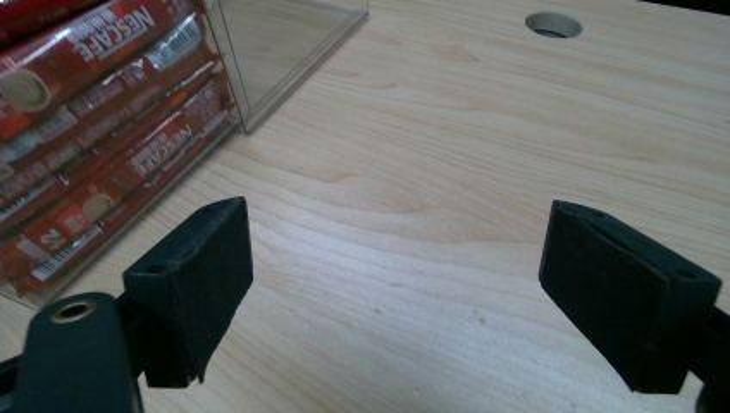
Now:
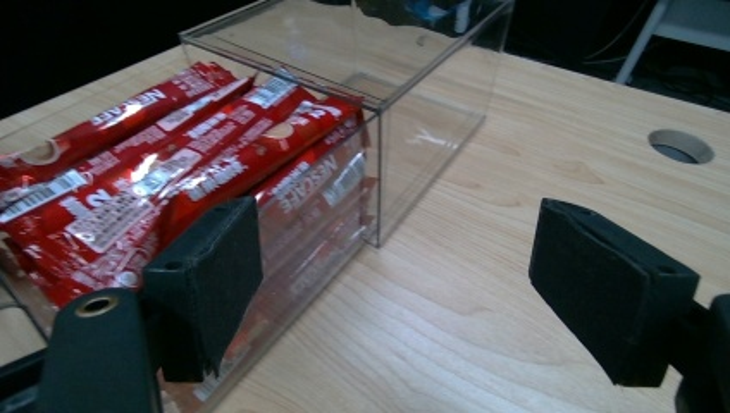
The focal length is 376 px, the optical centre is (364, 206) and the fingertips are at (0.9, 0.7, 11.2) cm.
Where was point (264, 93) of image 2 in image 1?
out of view
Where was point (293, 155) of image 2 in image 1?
[92, 2]
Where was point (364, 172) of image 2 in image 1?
[202, 42]
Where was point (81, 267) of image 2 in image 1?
out of view
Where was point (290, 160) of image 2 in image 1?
[87, 7]
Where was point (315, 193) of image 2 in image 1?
[131, 49]
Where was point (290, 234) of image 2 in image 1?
[106, 93]
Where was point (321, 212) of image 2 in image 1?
[146, 74]
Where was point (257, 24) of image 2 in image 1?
out of view
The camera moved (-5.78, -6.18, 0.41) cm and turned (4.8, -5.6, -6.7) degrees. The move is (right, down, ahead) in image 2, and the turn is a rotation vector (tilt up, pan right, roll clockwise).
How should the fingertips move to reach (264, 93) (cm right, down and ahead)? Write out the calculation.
In image 1: out of view, so can't triangulate
Depth by eye ≈ 19.7 cm
Right of the camera = (x − centre x) × depth / focal length = (264 − 364) × 19.7 / 376 = -5.2 cm
Down from the camera = (y − centre y) × depth / focal length = (93 − 206) × 19.7 / 376 = -5.9 cm
From the fingertips = (right, down, depth) − fingertips = (-5.2, -5.9, 19.7) − (0.9, 0.7, 11.2) = (-6.1, -6.6, 8.5) cm
Between the fingers? no
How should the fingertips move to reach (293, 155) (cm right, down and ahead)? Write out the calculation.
In image 1: (92, 2)
Lens distortion: small
Without the rotation = (92, 2) rotated by (-4.8, 5.6, 6.7) degrees = (175, 26)
Parallax in y = 26 − 155 = -129 px
Pixels from centre = 26 − 206 = -180 px
Depth = (focal length × move down − pixels from centre × move ahead) / parallax = (376 × (-6.18) − (-180) × 0.41) / (-129) = (-2323.68 − (-73.8)) / (-129) = -2249.88 / (-129) = 17.4 cm
Right of the camera = (x − centre x) × depth / focal length = (293 − 364) × 17.4 / 376 = -3.3 cm
Down from the camera = (y − centre y) × depth / focal length = (155 − 206) × 17.4 / 376 = -2.4 cm
From the fingertips = (right, down, depth) − fingertips = (-3.3, -2.4, 17.4) − (0.9, 0.7, 11.2) = (-4.2, -3.1, 6.2) cm
Between the fingers? no
